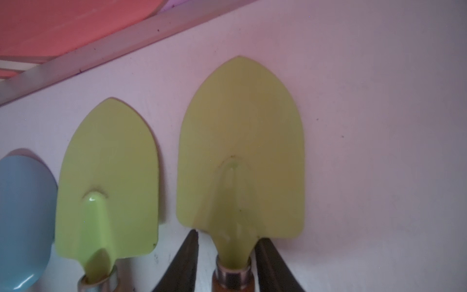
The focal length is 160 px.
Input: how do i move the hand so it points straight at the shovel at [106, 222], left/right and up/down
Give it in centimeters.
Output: Left 7 centimeters; up 1 centimeter.
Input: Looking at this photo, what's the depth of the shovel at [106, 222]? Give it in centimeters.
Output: Roughly 10 centimeters.
